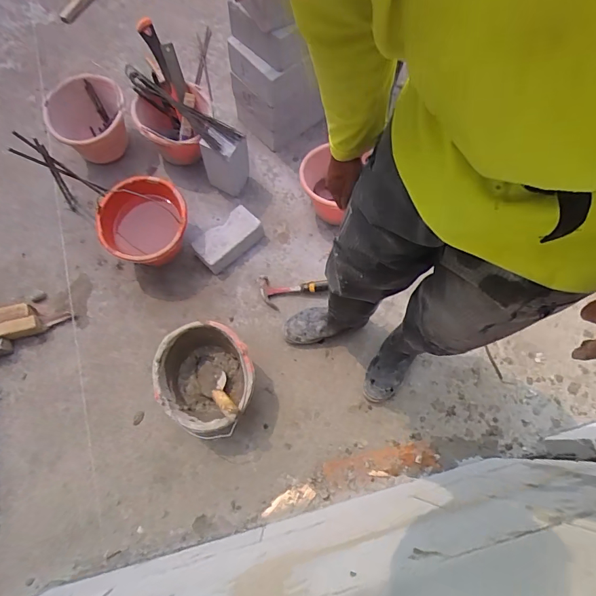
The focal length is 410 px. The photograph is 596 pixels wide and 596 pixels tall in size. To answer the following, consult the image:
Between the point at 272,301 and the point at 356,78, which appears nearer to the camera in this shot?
the point at 356,78

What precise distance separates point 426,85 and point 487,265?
283mm

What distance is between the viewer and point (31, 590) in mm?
990

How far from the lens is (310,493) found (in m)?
1.055

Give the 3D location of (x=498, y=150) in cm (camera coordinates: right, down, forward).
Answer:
(13.7, -10.1, 28.3)

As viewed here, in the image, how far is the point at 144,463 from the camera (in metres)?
1.078

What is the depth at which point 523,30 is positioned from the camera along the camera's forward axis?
0.652 ft

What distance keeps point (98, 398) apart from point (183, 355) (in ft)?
0.881

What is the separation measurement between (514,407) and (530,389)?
3.41 inches

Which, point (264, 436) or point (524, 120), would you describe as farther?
point (264, 436)

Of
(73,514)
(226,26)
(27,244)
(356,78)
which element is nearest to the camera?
(356,78)

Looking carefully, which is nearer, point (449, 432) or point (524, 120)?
point (524, 120)

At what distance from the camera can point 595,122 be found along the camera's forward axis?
0.202 metres

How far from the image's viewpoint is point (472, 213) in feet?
1.423

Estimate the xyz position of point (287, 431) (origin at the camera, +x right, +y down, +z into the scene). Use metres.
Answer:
(-0.028, 0.358, 1.111)

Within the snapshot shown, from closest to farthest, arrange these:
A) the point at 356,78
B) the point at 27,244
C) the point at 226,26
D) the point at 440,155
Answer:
the point at 440,155
the point at 356,78
the point at 27,244
the point at 226,26

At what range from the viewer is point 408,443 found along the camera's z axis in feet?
3.623

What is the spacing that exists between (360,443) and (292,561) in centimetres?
52.0

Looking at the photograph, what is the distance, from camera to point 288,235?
4.280 ft

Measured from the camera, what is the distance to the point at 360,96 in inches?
20.17

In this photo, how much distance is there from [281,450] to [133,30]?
5.247 ft

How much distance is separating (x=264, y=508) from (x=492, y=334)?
729mm

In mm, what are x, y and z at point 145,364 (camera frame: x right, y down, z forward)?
(-432, 190, 1176)
